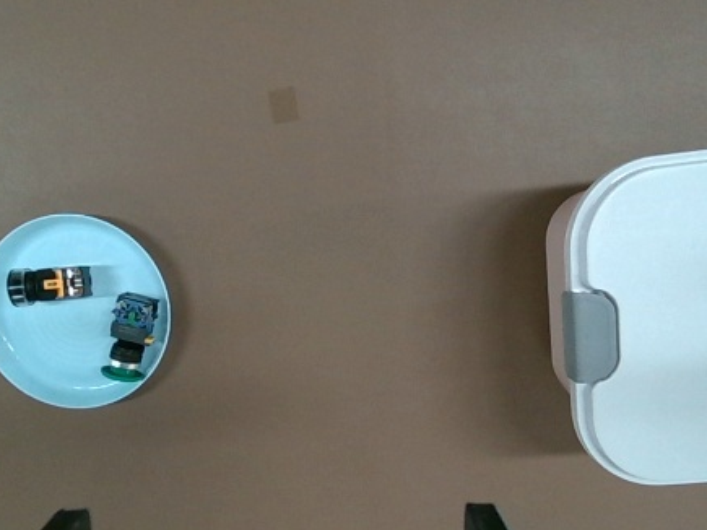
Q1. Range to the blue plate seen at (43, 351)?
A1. Roughly 0.590 m.

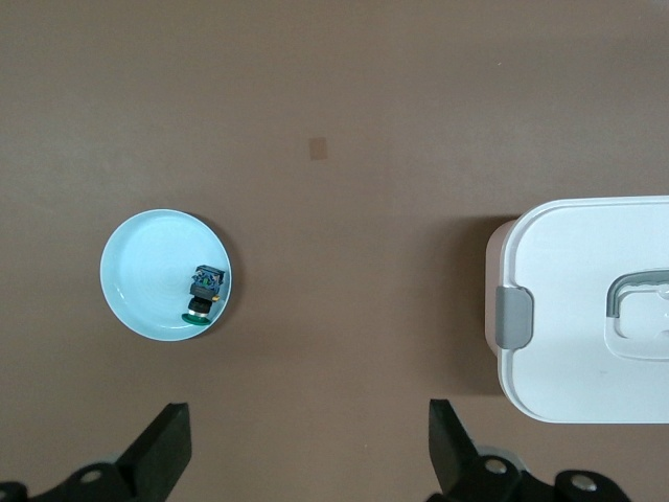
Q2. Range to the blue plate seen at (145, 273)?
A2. Roughly 0.573 m.

